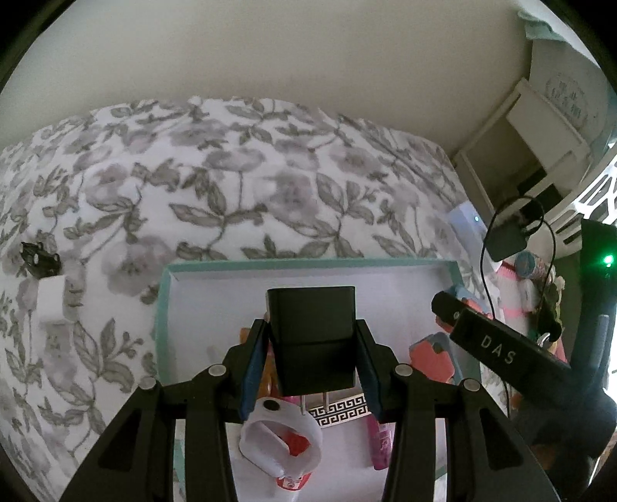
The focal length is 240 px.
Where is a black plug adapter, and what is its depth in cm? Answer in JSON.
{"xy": [312, 340], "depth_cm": 10.1}
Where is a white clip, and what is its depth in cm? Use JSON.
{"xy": [282, 440], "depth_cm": 13.5}
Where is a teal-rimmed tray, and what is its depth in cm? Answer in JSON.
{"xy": [309, 265], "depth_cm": 19.2}
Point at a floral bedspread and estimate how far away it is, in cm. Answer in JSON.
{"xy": [231, 185], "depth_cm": 21.7}
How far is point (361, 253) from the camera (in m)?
0.239
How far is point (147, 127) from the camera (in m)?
0.227
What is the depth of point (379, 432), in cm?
15.9
